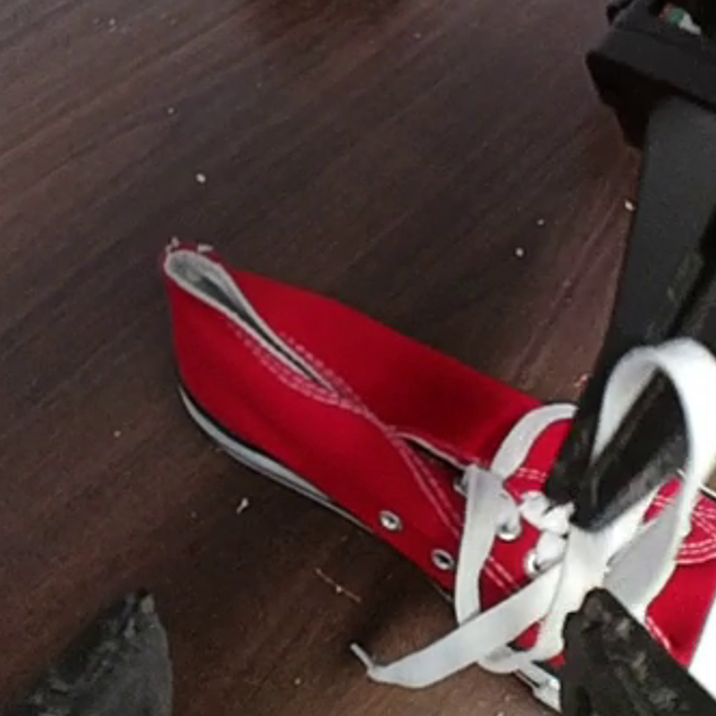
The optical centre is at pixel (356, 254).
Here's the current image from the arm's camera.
**Question:** In the camera's frame, with x right, y down, z forward, what is the (x, y, z) position of the shoe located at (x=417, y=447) in centimetres?
**Answer:** (1.7, 5.5, 20.3)

